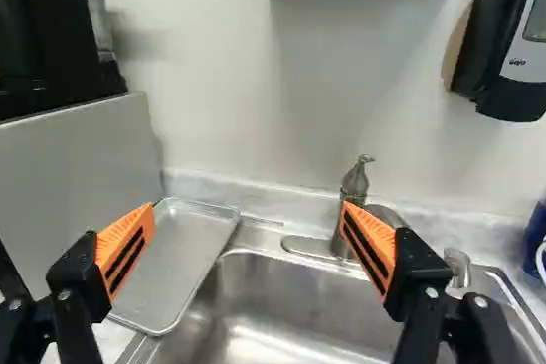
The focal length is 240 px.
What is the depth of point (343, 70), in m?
0.474
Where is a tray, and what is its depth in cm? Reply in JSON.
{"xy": [193, 230], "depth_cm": 58.1}
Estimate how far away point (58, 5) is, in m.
0.369
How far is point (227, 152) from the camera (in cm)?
62.2
